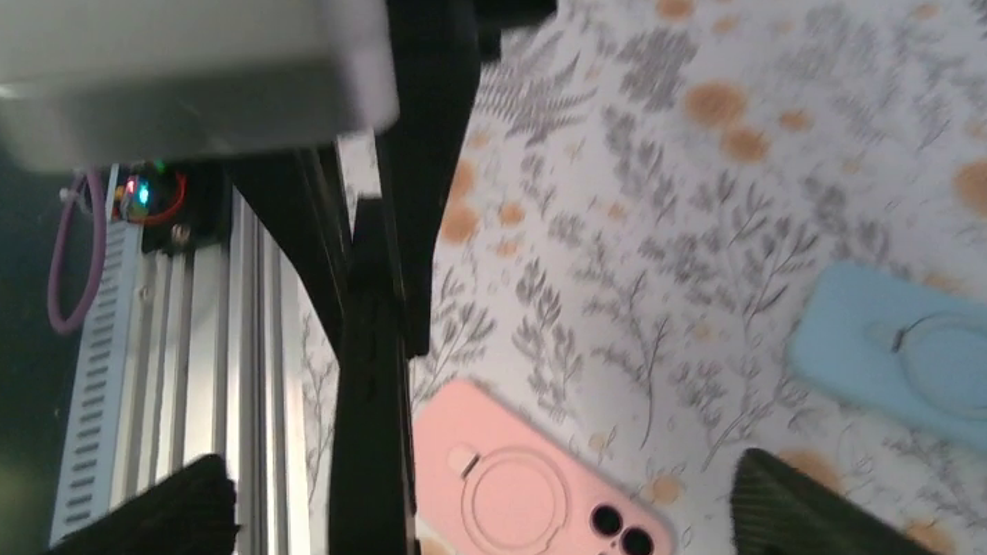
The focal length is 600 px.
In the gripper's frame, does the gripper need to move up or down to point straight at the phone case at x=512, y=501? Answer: down
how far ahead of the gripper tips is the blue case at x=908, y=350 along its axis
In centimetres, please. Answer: 19.4 centimetres
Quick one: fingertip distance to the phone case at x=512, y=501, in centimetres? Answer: 23.6 centimetres
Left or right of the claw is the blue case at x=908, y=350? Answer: right
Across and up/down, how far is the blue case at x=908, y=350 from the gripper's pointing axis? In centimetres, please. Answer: right by 21.6 centimetres and down by 9.3 centimetres
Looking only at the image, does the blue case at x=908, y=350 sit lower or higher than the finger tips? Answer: higher
